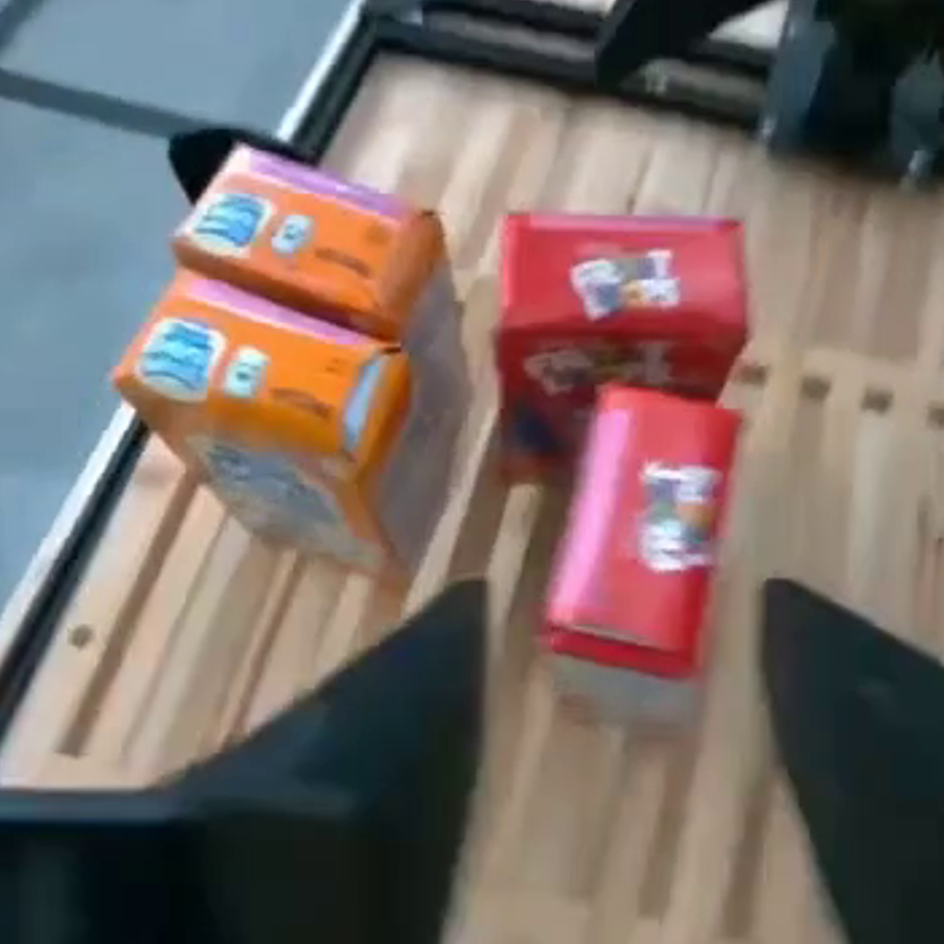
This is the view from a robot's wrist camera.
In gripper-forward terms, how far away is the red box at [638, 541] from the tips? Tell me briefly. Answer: 9.5cm from the fingertips.
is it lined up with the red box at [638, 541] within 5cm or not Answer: Yep.
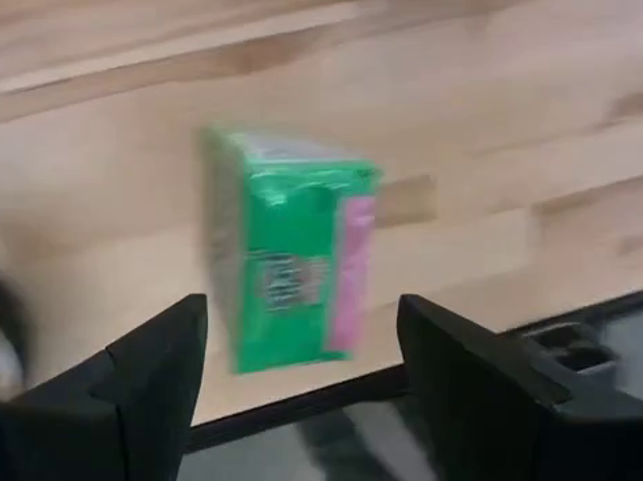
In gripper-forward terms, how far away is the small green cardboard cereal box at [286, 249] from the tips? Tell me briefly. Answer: 3.2cm from the fingertips.
